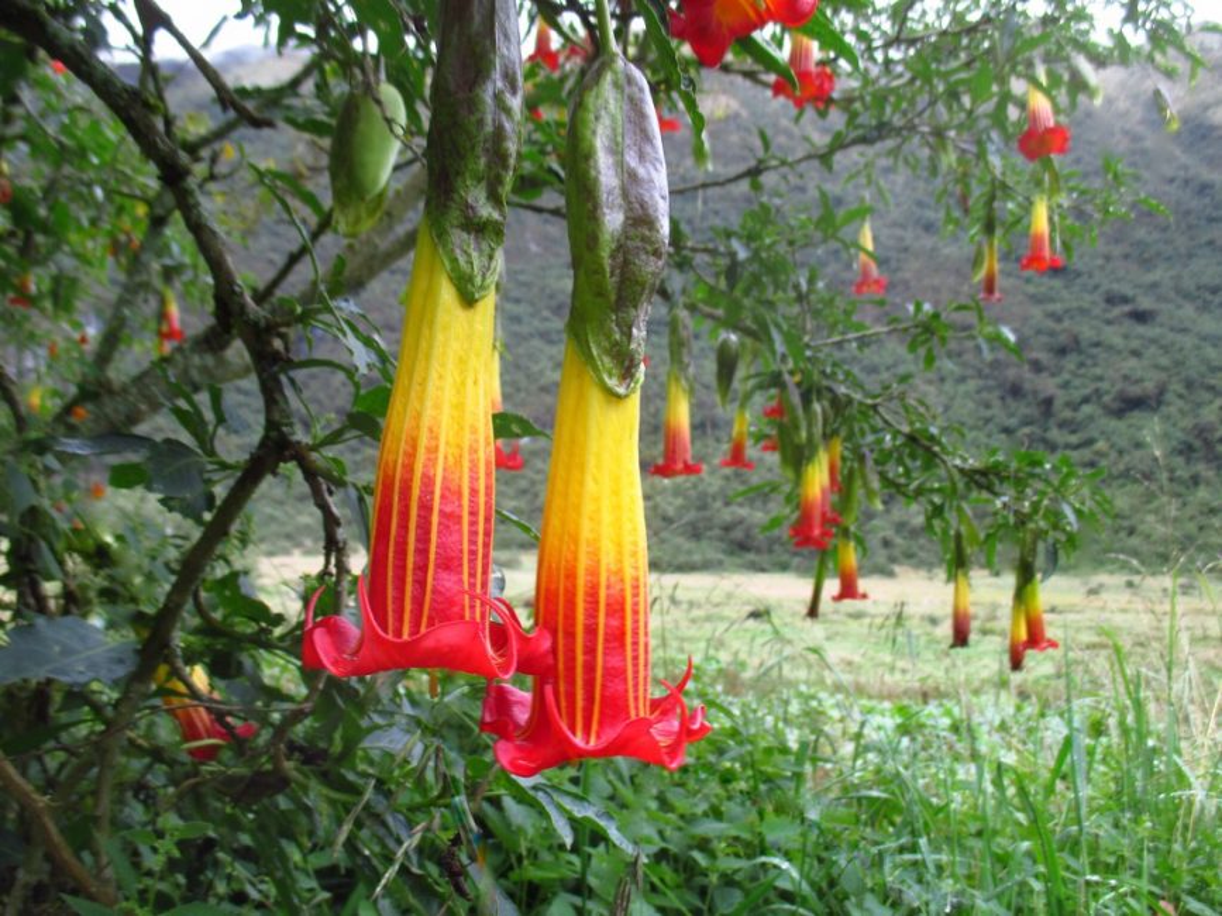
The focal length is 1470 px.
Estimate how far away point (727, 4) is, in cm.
50.0
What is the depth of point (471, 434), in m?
0.446
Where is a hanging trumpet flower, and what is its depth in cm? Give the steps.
Pixel: (601, 458)
Edge pixels: (578, 757), (606, 13)
Apparent size = sqrt((606 - 578)**2 + (757 - 13)**2) = 745 px
True size ~ 22.7 cm
Distance from the camera = focal length * true size / apparent size = 1470 * 22.7 / 745 = 44.8 cm
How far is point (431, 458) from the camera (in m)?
0.438
